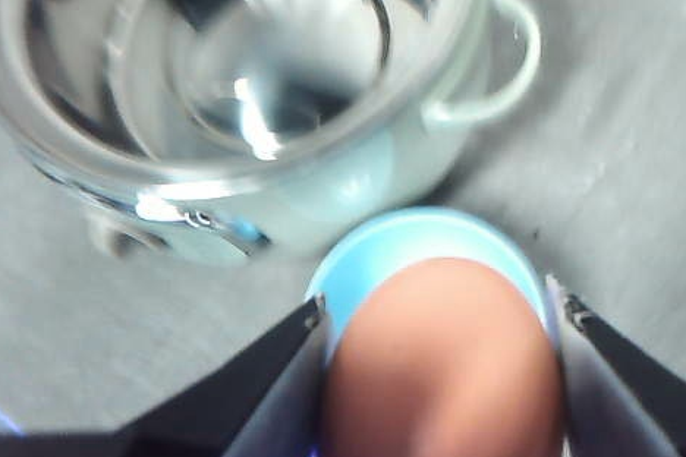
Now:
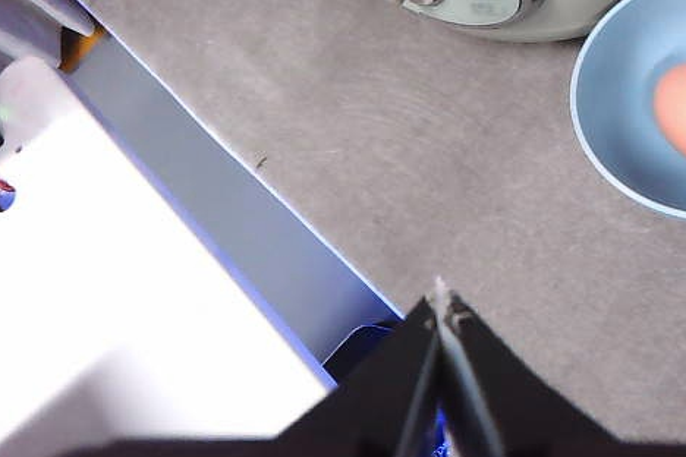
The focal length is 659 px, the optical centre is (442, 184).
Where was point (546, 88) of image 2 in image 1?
[287, 292]
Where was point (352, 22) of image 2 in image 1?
[84, 219]
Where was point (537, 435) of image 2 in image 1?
on the gripper
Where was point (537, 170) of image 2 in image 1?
hidden
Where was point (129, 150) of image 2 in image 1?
out of view
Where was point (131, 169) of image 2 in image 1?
out of view
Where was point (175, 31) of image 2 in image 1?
out of view
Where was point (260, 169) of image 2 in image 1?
out of view
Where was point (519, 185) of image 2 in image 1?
hidden
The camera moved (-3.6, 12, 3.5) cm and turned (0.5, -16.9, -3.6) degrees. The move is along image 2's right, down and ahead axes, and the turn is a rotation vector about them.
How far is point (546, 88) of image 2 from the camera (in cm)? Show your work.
Same point in image 1: (287, 292)
Lens distortion: small
Without the rotation = (287, 292) rotated by (-0.5, 16.9, 3.6) degrees = (478, 291)
Disparity in y = 291 - 88 = 203 px
Pixels from centre = 291 - 184 = 107 px
Depth = (focal length * move down - pixels from centre * move ahead) / disparity = (659 * 12 - 107 * 3.5) / 203 = (7908 - 374.5) / 203 = 7533.5 / 203 = 37.1 cm
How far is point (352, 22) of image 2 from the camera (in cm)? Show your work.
Same point in image 1: (84, 219)
Lens distortion: small
Without the rotation = (84, 219) rotated by (-0.5, 16.9, 3.6) degrees = (305, 206)
Disparity in y = 206 - 22 = 184 px
Pixels from centre = 206 - 184 = 22 px
Depth = (focal length * move down - pixels from centre * move ahead) / disparity = (659 * 12 - 22 * 3.5) / 184 = (7908 - 77) / 184 = 7831 / 184 = 42.6 cm
